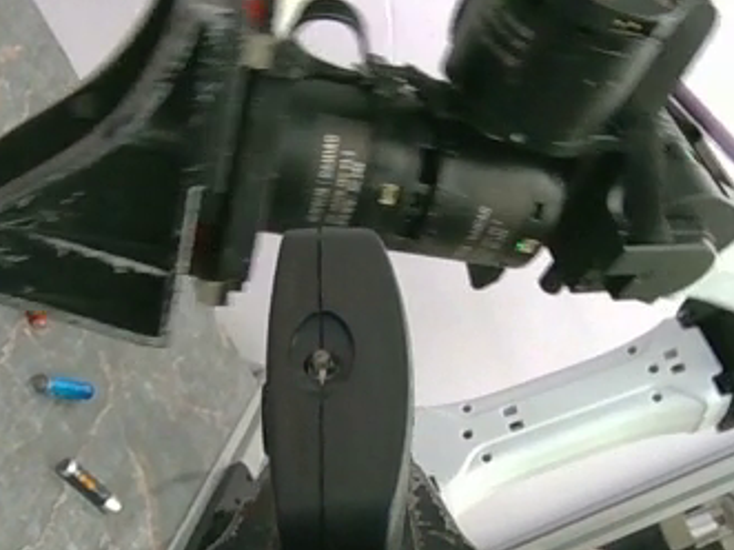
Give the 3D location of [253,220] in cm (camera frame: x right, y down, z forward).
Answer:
(-3.5, -1.6, 27.1)

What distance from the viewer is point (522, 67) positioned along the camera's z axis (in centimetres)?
26.3

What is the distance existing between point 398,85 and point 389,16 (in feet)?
1.691

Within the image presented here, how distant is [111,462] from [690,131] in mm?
359

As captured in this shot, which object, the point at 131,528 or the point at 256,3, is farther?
the point at 131,528

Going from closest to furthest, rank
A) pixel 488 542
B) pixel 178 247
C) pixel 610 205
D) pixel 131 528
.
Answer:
pixel 178 247, pixel 610 205, pixel 131 528, pixel 488 542

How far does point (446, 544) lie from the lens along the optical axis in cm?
10.1

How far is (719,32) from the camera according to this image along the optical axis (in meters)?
0.773

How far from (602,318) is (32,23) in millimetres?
567

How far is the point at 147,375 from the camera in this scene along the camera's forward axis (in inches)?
23.77

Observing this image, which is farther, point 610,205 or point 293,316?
point 610,205

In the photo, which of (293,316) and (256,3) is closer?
(293,316)

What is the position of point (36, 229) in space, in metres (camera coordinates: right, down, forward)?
(-0.097, -0.013, 0.255)

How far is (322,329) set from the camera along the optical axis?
8.0 centimetres

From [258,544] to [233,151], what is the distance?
0.555 feet

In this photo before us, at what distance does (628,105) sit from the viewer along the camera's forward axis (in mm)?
289

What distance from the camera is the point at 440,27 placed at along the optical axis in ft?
2.581

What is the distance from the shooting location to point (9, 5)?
27.47 inches

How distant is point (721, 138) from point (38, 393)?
14.42 inches

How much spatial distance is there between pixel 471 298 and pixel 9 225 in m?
0.622

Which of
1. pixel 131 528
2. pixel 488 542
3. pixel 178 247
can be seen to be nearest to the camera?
pixel 178 247

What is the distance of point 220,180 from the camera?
0.252 metres

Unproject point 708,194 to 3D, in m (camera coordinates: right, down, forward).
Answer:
(0.126, -0.029, 0.325)
